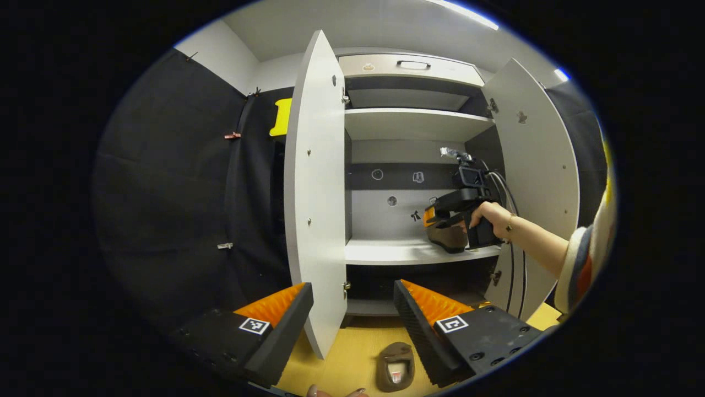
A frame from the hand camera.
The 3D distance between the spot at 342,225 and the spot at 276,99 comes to 112.0 cm.
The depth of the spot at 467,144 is 59.3 cm.
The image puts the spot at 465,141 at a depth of 60.0 cm.
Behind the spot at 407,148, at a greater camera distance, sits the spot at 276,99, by 27.1 cm.
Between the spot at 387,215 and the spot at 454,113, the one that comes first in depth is the spot at 454,113.
